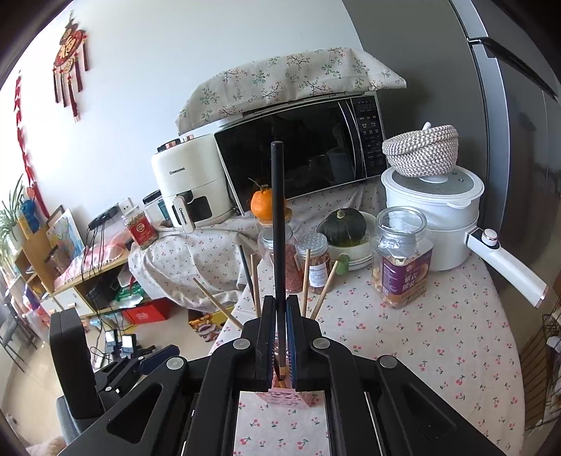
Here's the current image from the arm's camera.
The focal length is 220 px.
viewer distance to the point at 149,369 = 17 centimeters
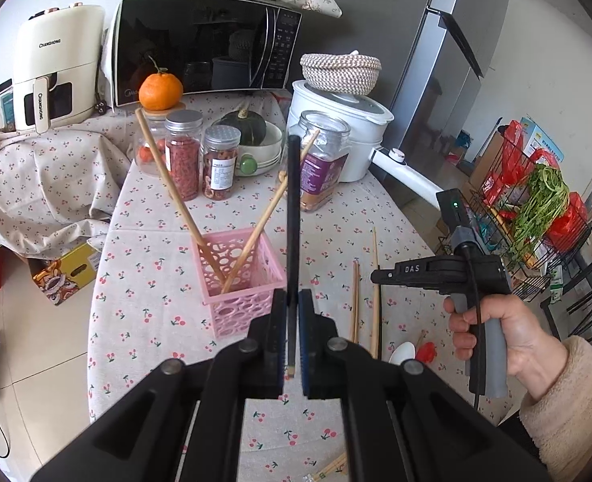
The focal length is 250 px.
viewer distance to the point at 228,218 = 39 centimeters
